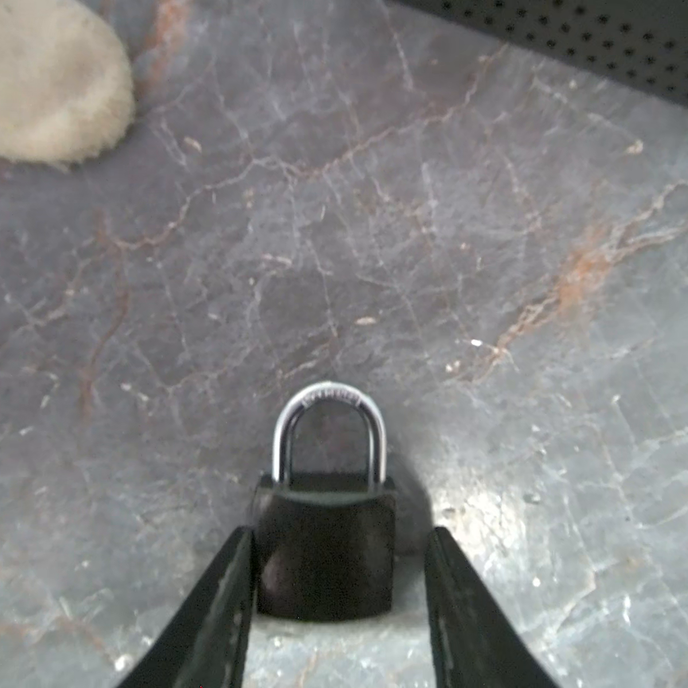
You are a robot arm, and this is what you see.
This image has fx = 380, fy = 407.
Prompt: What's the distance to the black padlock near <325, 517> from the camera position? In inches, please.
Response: roughly 3.3 inches

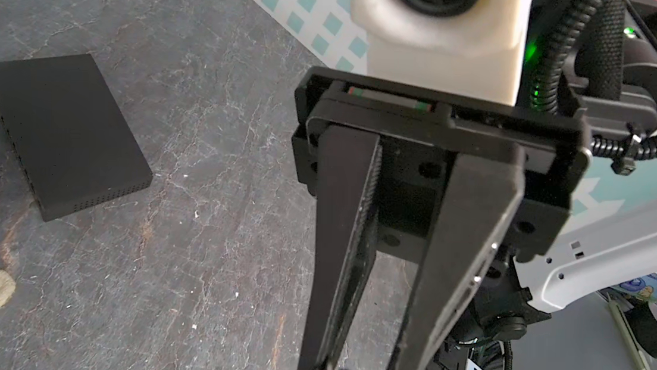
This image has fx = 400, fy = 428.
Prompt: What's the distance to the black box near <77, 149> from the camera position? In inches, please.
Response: roughly 15.4 inches

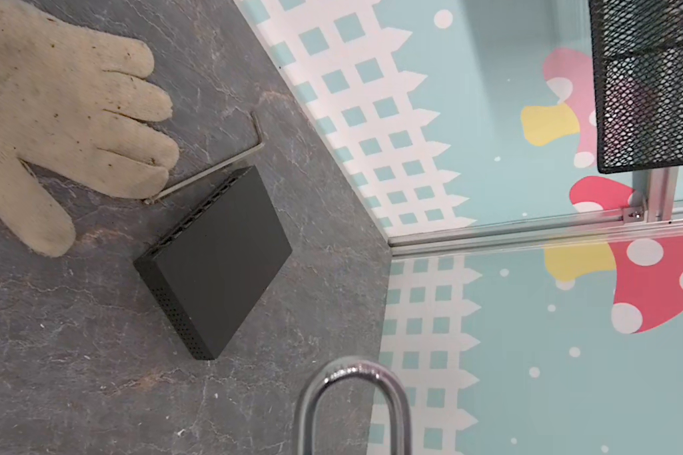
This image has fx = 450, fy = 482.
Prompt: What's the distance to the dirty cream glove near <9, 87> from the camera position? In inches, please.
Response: roughly 10.7 inches

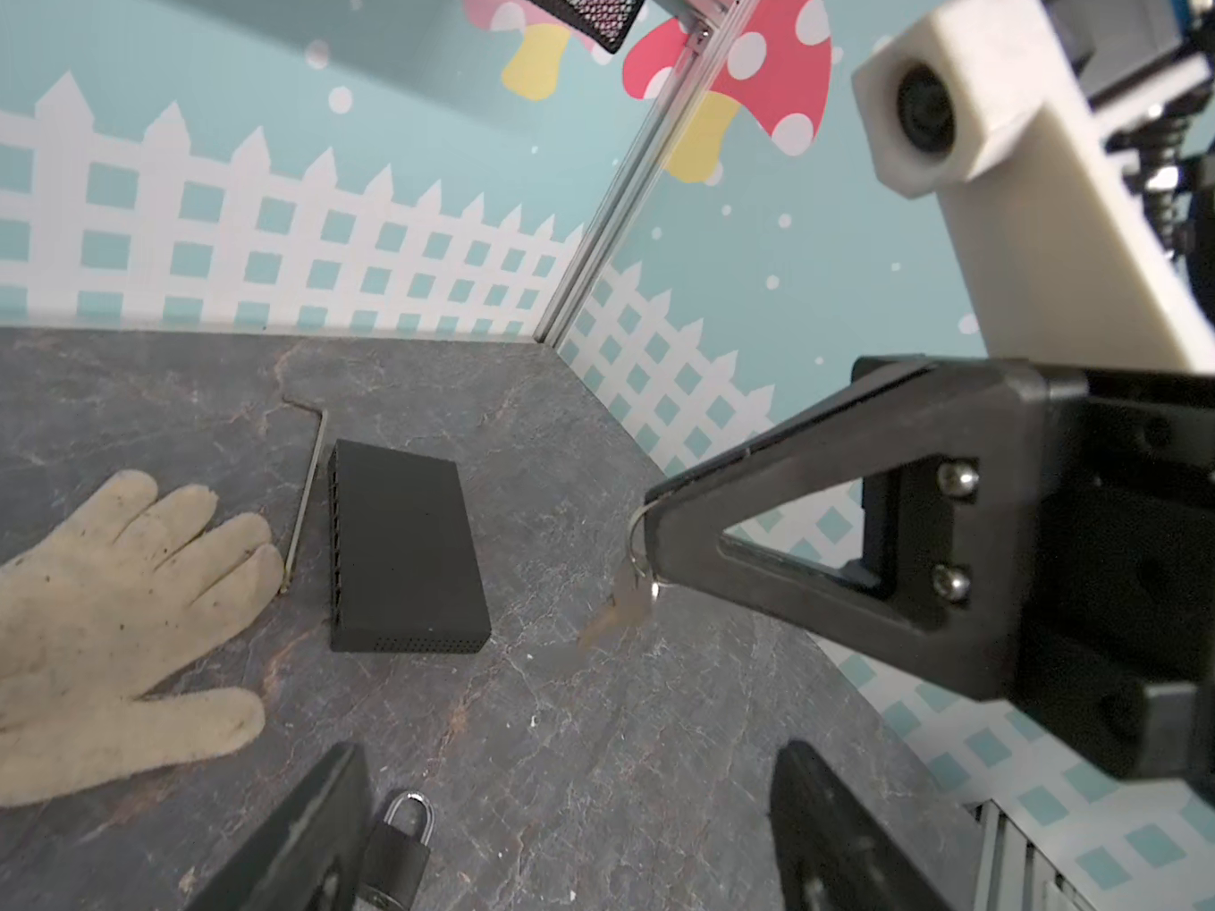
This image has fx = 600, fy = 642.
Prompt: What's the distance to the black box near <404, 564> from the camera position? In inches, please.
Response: roughly 16.2 inches

